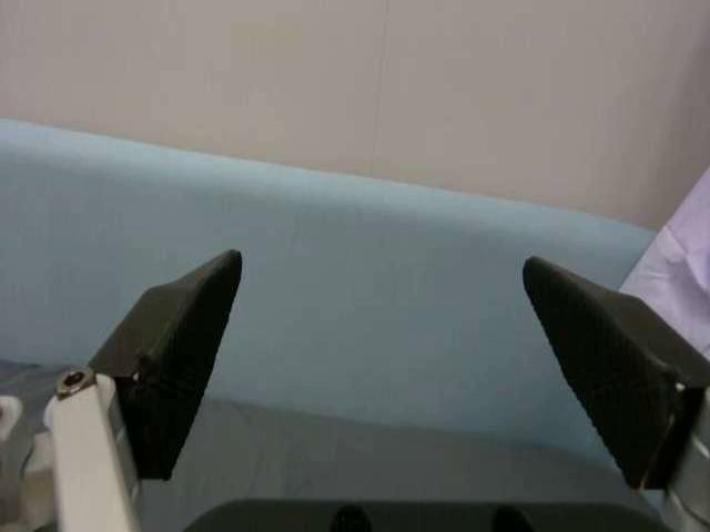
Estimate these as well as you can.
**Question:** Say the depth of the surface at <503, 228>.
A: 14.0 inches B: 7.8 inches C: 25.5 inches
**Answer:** A

